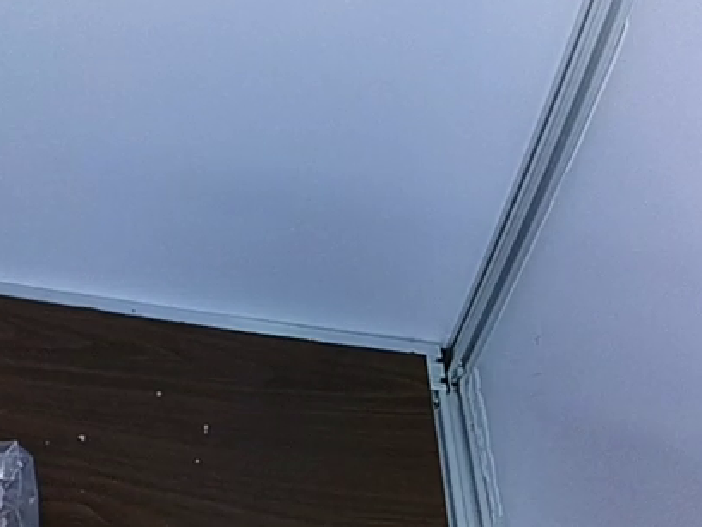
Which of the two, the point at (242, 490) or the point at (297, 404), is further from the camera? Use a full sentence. Between the point at (242, 490) and the point at (297, 404), the one lying at greater depth is the point at (297, 404).
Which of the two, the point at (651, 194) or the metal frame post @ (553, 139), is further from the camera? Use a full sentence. Between the point at (651, 194) and the metal frame post @ (553, 139), the one lying at greater depth is the metal frame post @ (553, 139).
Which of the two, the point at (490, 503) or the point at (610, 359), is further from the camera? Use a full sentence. Between the point at (490, 503) and the point at (610, 359), the one lying at greater depth is the point at (490, 503).
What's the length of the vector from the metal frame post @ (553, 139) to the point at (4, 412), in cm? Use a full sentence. Going straight from the metal frame post @ (553, 139) to the point at (4, 412) covers 55.7 centimeters.
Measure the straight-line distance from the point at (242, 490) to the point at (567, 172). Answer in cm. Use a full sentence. The distance of the point at (242, 490) from the point at (567, 172) is about 39.5 centimeters.
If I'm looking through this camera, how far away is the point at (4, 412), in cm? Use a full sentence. The camera is separated from the point at (4, 412) by 45.8 centimeters.
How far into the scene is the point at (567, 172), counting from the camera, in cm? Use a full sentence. In camera coordinates, the point at (567, 172) has a depth of 49.4 centimeters.
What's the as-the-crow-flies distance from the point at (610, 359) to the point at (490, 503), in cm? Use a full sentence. The point at (610, 359) and the point at (490, 503) sit about 20.0 centimeters from each other.
